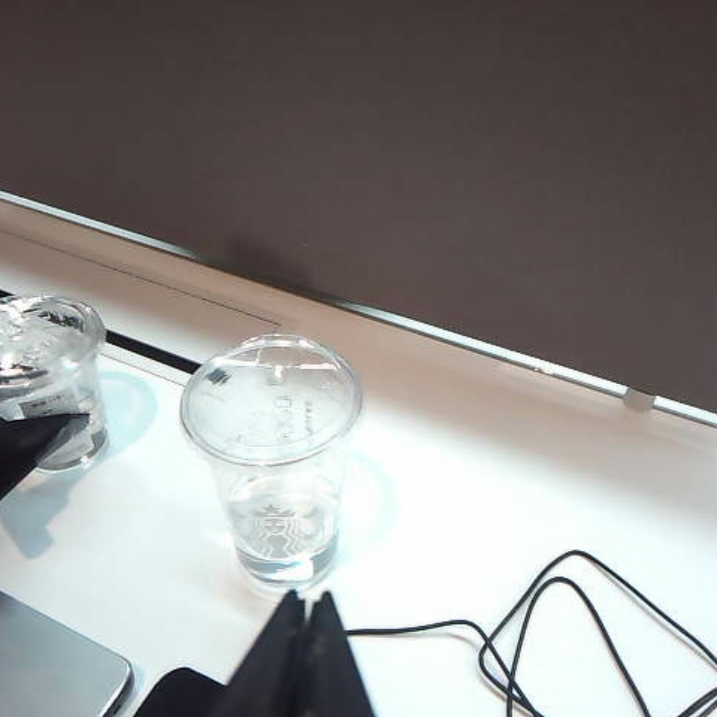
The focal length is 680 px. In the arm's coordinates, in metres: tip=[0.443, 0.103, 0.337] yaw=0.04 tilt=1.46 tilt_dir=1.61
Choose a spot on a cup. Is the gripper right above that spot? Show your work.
Cup: at (272, 407)
Going straight down, the gripper lands: below the picture
Offset right in the picture ≈ -0.043 m
Offset up in the picture ≈ 0.212 m
Picture right, in the arm's axes = (cos(yaw), sin(yaw)) = (cos(0.04), sin(0.04)) = (0.999, 0.040)
Picture up, in the arm's axes = (-sin(yaw), cos(yaw)) = (-0.040, 0.999)
Move = offset right × picture right + offset up × picture up = -0.043 × (0.999, 0.040) + 0.212 × (-0.040, 0.999) = (-0.051, 0.210) m
Goal = tip + move = (0.443, 0.103) + (-0.051, 0.210) = (0.392, 0.313) m
Distance to move = √((-0.051)² + 0.210²) = 0.216 m
Lined up (within 0.02 m)? 0.216 ≥ 0.02, so no
